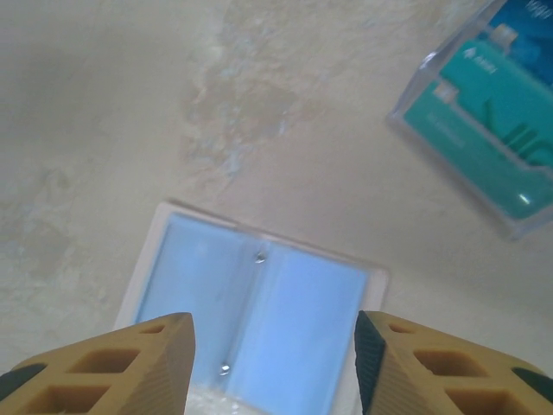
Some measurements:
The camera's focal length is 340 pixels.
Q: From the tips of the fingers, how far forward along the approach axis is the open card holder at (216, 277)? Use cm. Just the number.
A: 11.0
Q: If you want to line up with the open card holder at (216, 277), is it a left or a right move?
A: left
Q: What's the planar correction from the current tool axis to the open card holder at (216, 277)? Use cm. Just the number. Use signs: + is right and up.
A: -4.0, -7.0
